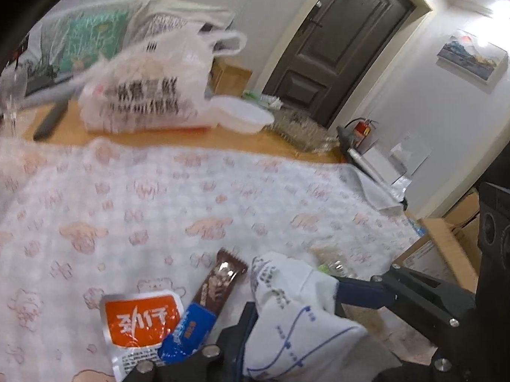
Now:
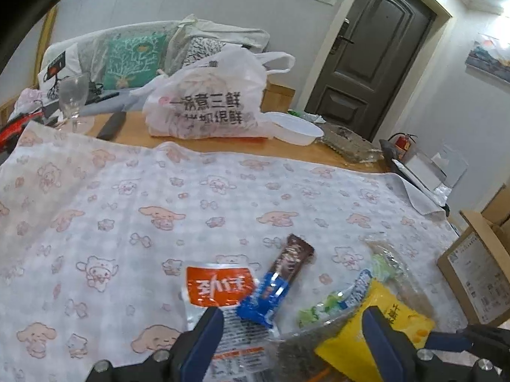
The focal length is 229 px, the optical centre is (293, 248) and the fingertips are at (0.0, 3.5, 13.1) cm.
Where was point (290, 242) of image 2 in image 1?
[220, 259]
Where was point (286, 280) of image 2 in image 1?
[212, 311]
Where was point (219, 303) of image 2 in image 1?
[141, 342]
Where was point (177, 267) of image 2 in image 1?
[99, 298]
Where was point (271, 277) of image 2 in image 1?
[194, 309]
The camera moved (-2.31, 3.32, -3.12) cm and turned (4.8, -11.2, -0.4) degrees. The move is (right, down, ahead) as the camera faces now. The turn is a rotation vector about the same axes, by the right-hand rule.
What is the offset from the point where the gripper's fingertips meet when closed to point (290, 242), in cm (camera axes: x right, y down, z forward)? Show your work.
Same point in image 1: (220, 259)
Lens distortion: small
Corrected for the turn = (220, 259) rotated by (-4.8, 11.2, 0.4) degrees = (267, 277)
Disparity in y = 277 − 242 = 35 px
Pixels from centre = 277 − 248 = 29 px
Depth = (focal length × move down − pixels from centre × move ahead) / disparity = (229 × 3.32 − 29 × (-3.12)) / 35 = (760.28 − (-90.48)) / 35 = 850.76 / 35 = 24.3 cm
Right of the camera = (x − centre x) × depth / focal length = (290 − 293) × 24.3 / 229 = -0.3 cm
Down from the camera = (y − centre y) × depth / focal length = (242 − 248) × 24.3 / 229 = -0.6 cm
Offset = (right, down, depth) − fingertips = (-0.3, -0.6, 24.3) − (0.0, 3.5, 13.1) = (-0.3, -4.1, 11.2) cm
Would closing now pinch that exact spot? no
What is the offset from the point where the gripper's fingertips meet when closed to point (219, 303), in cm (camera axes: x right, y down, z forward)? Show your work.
Same point in image 1: (141, 342)
Lens distortion: too large to triangulate
Depth ≈ 16.7 cm
Right of the camera ≈ -5.7 cm
Down from the camera ≈ 4.2 cm
Offset = (right, down, depth) − fingertips = (-5.7, 4.2, 16.7) − (0.0, 3.5, 13.1) = (-5.7, 0.7, 3.6) cm
Would closing now pinch that exact spot? no
